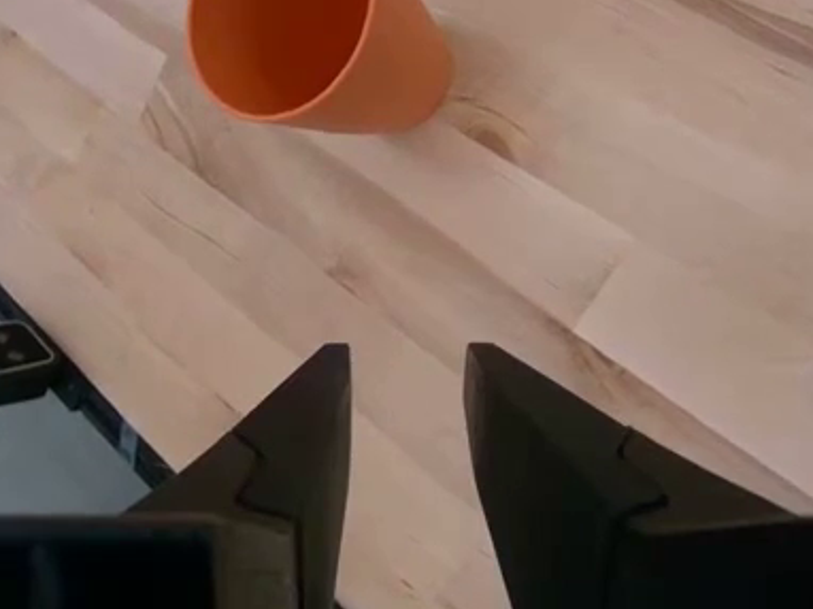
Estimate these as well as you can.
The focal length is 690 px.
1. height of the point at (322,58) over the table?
Its height is 2.6 centimeters.
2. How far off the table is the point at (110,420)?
Its height is 0.0 centimeters.
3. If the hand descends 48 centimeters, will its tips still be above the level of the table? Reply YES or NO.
NO
